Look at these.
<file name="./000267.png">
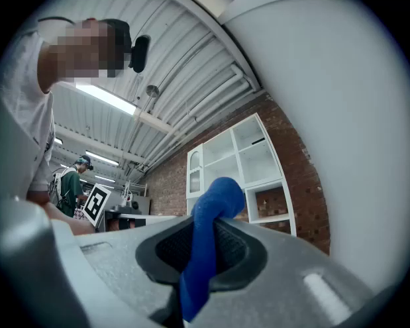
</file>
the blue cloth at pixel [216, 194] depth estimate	4.3 inches
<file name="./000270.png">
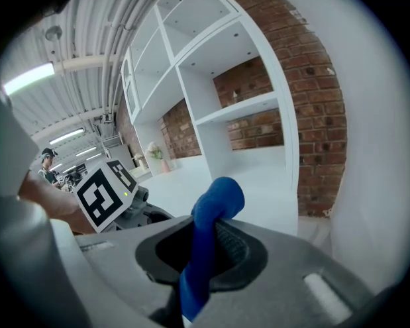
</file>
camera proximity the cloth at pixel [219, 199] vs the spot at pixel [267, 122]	the cloth at pixel [219, 199]
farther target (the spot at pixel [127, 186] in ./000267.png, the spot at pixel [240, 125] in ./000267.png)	the spot at pixel [127, 186] in ./000267.png
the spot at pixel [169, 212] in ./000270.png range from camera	12.0 inches
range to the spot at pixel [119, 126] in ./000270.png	98.5 inches
